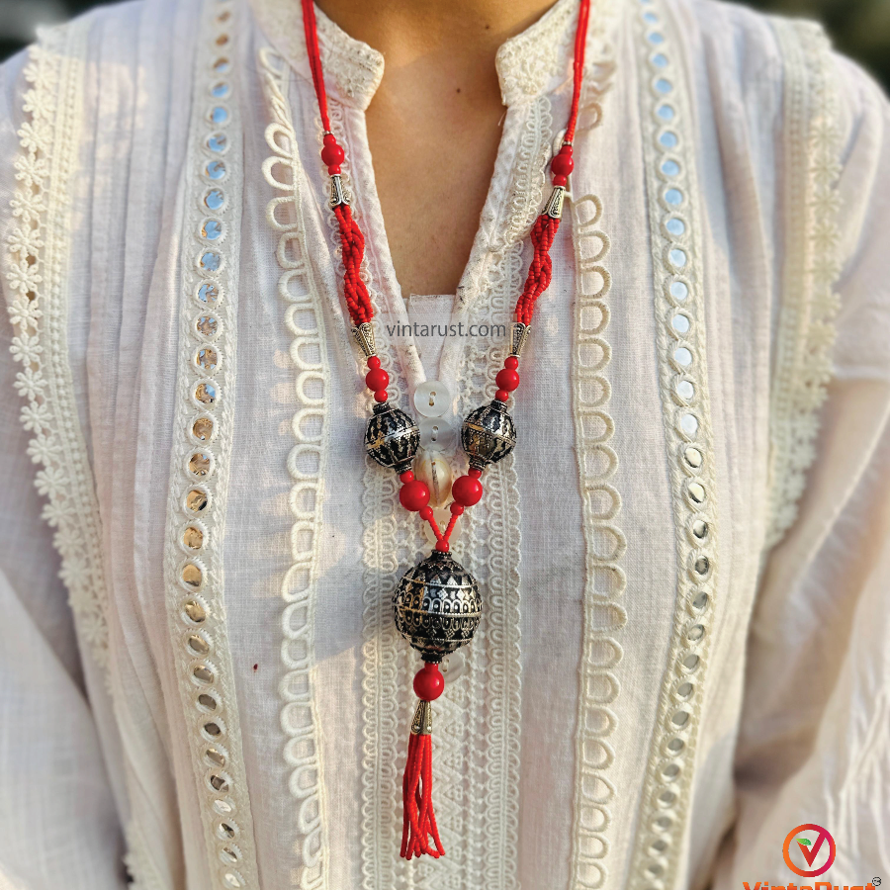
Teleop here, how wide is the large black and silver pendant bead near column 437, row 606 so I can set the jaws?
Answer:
3.7 centimeters
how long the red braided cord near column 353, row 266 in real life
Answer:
5.4 centimeters
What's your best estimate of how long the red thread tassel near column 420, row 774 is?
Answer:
8.2 centimeters
